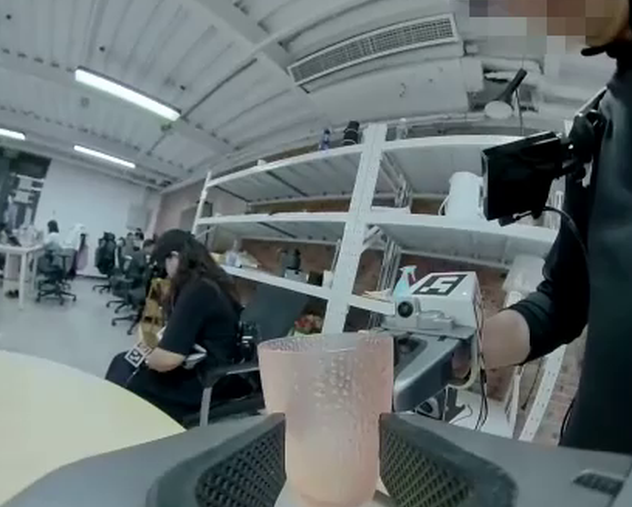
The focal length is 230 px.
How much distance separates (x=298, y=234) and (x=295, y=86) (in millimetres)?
1323

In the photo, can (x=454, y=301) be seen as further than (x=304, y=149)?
No

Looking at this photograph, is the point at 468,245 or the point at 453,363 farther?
the point at 468,245

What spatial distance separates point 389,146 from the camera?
4.104 ft

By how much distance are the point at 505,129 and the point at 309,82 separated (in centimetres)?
163.0

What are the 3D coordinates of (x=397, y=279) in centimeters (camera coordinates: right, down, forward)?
(59.4, 18.2, 164.2)

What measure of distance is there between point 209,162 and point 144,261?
2.262m

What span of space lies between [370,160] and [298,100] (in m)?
1.773

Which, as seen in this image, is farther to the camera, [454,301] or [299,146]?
[299,146]

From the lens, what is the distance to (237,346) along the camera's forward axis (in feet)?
3.195

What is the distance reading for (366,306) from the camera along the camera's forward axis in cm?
108.8

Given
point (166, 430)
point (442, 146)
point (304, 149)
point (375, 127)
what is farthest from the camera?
point (304, 149)

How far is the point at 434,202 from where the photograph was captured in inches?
65.29

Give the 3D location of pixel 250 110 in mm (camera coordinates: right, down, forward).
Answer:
(-842, -1841, 2844)

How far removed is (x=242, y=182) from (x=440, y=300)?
2.406 meters

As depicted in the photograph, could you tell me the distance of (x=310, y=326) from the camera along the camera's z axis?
1620 mm

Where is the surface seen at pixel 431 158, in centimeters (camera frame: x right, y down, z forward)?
(64.4, -56.3, 124.6)

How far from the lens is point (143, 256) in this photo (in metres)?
3.442

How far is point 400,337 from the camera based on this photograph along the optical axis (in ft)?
0.706

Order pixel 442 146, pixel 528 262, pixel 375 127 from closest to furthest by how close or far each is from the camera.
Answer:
1. pixel 528 262
2. pixel 442 146
3. pixel 375 127

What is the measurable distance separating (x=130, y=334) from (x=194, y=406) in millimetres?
2493

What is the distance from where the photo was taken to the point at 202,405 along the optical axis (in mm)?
769

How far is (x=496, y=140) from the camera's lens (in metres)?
0.898
